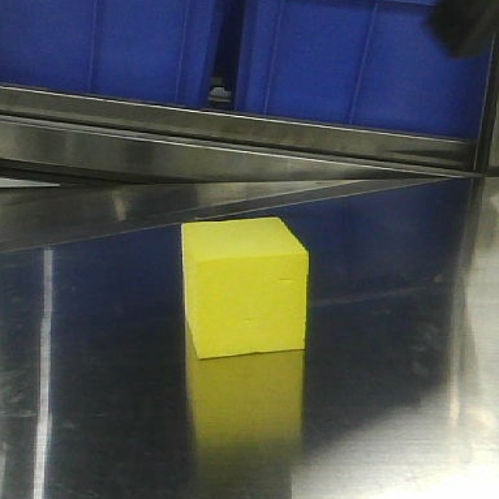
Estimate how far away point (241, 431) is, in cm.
37.4
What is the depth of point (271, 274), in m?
0.340
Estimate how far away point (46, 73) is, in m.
0.738
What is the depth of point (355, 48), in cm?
71.2
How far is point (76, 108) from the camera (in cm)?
69.6
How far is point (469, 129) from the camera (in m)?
0.749
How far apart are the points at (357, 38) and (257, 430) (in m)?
0.505
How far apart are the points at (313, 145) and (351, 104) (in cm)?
7.0
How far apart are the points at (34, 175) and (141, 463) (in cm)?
54.7
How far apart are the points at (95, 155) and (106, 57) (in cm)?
13.6
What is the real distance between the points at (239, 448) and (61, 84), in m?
0.526
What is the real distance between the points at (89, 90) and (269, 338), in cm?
49.5
